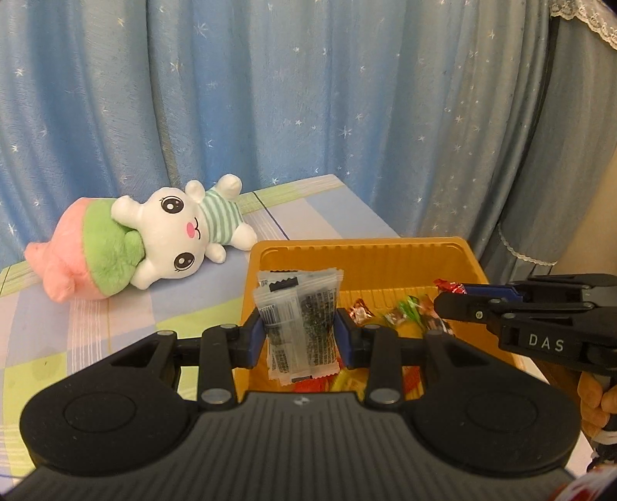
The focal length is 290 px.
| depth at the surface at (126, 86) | 0.341 m |
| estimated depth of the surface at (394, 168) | 0.790 m |
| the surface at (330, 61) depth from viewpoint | 0.472 m |
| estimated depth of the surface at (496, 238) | 1.091 m |
